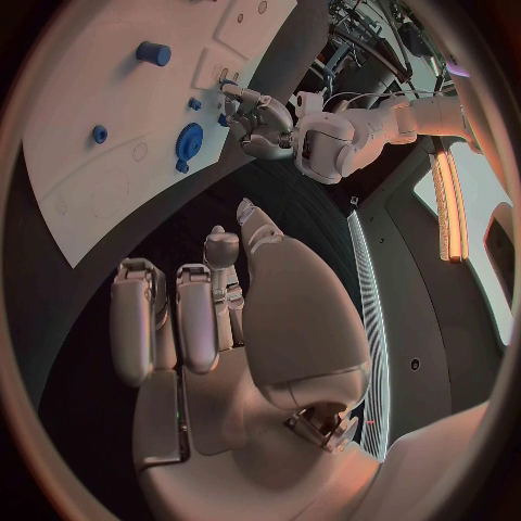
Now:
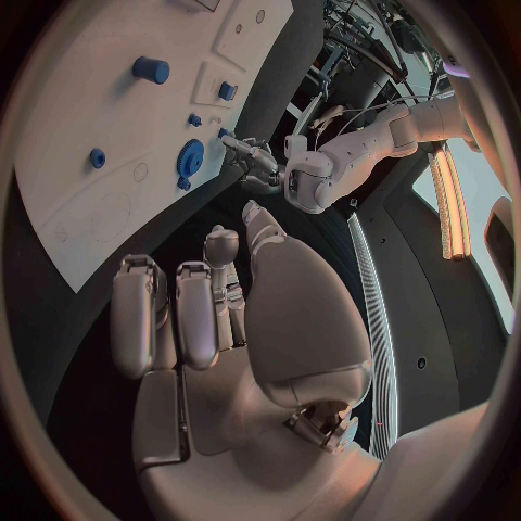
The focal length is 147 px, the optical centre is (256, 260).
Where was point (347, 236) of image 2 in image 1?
[347, 234]
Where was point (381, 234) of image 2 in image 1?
[380, 234]
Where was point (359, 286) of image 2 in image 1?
[357, 286]
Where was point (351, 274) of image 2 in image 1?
[349, 272]
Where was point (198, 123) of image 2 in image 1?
[197, 107]
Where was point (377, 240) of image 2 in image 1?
[376, 240]
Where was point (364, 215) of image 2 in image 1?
[364, 214]
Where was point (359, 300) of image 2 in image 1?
[357, 300]
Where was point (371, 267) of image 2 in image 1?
[369, 266]
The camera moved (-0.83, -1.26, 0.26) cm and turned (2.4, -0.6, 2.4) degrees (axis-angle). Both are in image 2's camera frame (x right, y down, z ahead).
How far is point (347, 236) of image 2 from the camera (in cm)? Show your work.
Match in image 1: (347, 234)
Lens distortion: too large to triangulate
Depth by eye ~ 224.9 cm
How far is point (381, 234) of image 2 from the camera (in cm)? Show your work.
Match in image 1: (380, 234)
Lens distortion: too large to triangulate
Depth by eye ~ 176.9 cm
